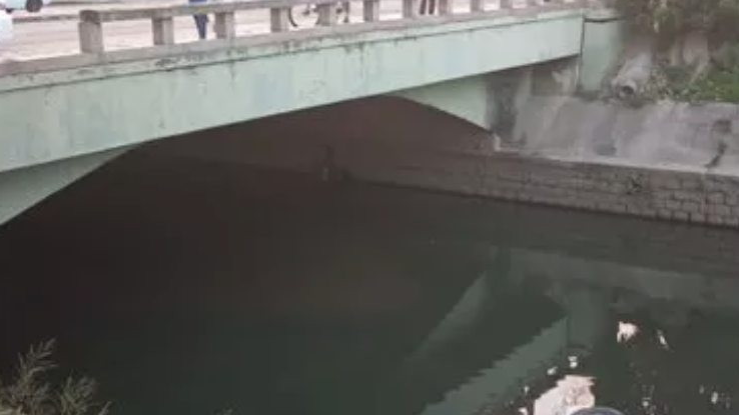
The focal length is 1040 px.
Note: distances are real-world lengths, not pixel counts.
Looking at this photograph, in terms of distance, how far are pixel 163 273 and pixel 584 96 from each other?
10.4 m

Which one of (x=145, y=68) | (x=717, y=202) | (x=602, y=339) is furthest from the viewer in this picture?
(x=717, y=202)

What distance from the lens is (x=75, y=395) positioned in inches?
494

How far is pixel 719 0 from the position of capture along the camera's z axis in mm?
22000

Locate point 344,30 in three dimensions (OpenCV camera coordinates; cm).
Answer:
(-39, -279, 1634)

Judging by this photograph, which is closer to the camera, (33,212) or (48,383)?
(48,383)

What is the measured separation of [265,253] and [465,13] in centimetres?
593

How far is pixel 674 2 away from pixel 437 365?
11253 millimetres

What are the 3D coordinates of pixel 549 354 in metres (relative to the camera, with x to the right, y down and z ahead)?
(2.73, 2.24, 15.80)

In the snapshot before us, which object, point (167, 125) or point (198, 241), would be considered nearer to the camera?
point (167, 125)

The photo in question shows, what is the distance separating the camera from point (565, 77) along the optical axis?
77.8 ft

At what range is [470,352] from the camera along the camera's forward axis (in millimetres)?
15847

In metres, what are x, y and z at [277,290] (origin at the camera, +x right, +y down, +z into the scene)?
(-1.59, 1.44, 17.88)

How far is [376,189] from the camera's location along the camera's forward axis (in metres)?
24.2

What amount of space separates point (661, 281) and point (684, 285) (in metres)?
0.42

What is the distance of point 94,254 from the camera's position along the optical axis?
20014mm

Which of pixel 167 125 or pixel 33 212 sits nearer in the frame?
pixel 167 125

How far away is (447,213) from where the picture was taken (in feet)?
73.8

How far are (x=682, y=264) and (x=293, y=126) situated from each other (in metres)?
9.78

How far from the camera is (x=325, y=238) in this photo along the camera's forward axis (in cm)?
2089

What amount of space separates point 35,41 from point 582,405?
1000cm

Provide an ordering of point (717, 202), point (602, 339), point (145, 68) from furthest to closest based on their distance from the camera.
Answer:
point (717, 202)
point (602, 339)
point (145, 68)

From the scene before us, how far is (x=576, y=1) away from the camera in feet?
76.7
